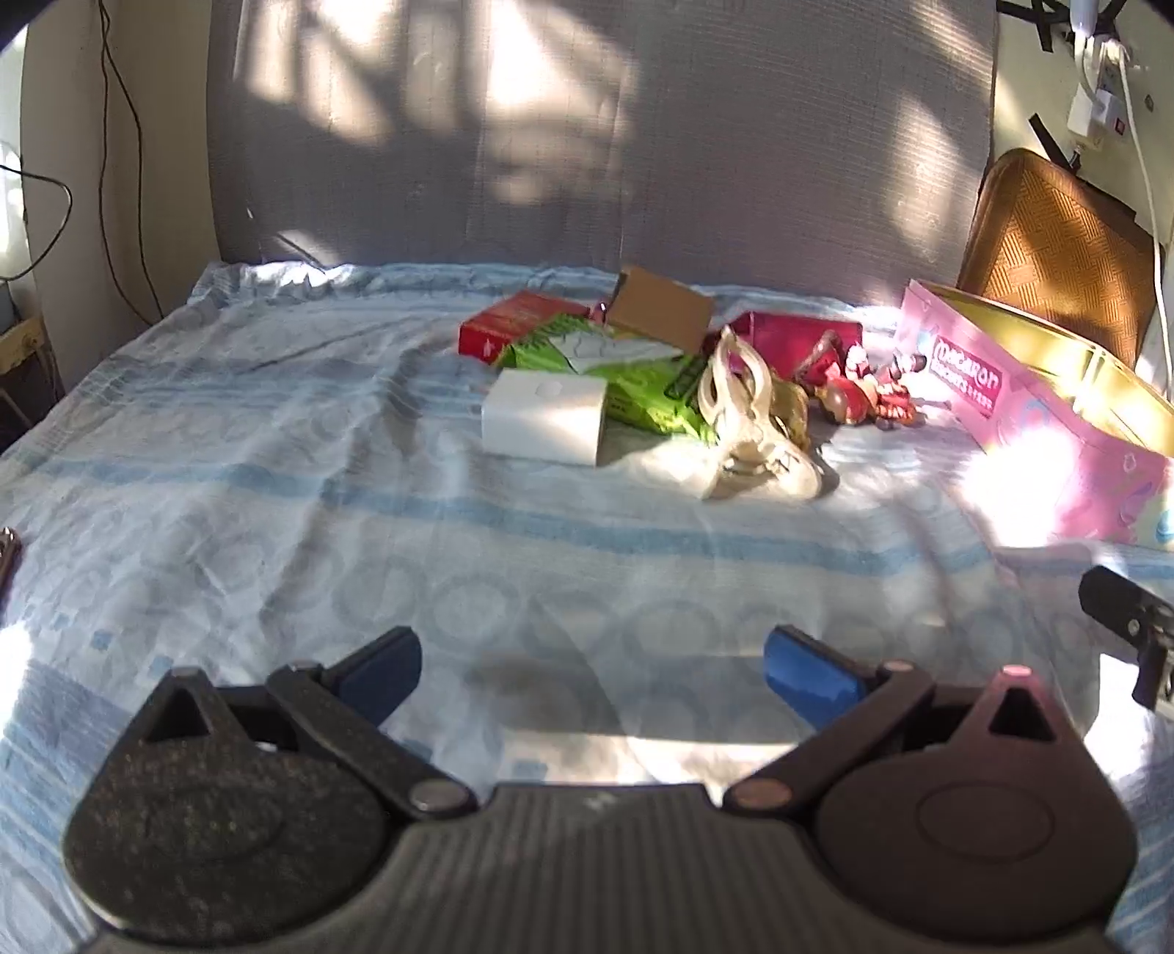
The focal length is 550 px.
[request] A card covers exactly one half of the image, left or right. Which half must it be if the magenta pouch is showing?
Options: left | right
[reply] left
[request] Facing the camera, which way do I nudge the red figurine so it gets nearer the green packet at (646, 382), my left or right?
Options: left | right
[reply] right
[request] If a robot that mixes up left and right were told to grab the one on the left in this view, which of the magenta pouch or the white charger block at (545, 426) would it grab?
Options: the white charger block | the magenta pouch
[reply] the magenta pouch
